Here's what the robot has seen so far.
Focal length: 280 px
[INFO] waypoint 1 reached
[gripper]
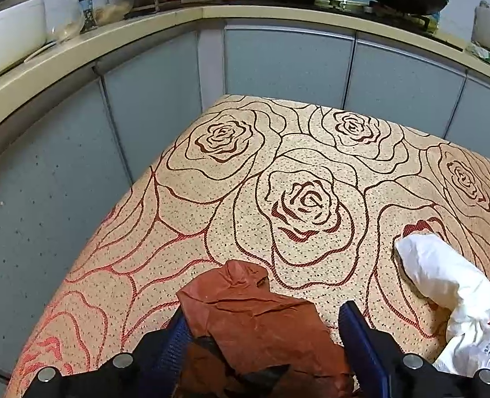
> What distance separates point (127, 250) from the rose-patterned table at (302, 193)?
Around 13.4 cm.
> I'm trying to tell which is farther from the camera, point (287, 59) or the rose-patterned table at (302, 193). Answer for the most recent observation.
Point (287, 59).
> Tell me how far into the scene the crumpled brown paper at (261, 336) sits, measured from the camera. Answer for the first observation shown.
Around 8.4 cm.
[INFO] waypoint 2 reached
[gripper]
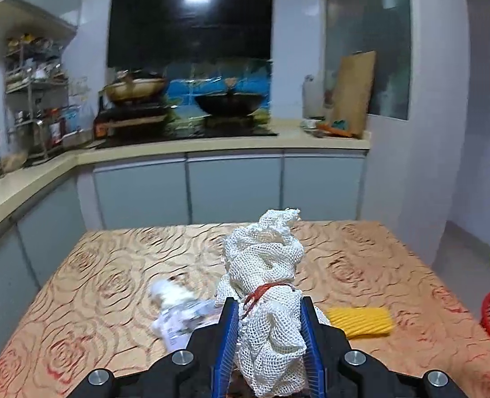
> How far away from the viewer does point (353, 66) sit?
Around 112.0 cm.
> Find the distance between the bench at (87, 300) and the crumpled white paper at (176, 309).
Around 16.7 cm.
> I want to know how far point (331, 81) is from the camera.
Around 140.5 cm.
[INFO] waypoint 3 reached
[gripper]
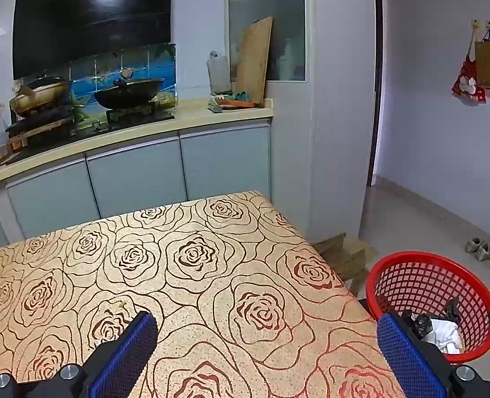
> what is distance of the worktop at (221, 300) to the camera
Around 30.5 cm.
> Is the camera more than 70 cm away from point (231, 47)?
Yes.
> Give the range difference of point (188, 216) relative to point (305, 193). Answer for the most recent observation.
Around -52.7 cm.
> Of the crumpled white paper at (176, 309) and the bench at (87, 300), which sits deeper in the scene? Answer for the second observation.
The bench.
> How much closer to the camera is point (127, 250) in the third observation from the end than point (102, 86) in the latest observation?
109.1 cm.
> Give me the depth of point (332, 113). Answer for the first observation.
Around 31.3 cm.
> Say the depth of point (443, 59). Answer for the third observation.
Around 143.4 cm.
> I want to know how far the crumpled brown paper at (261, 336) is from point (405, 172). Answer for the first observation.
Around 22.1 cm.
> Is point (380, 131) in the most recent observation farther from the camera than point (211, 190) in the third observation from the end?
Yes.
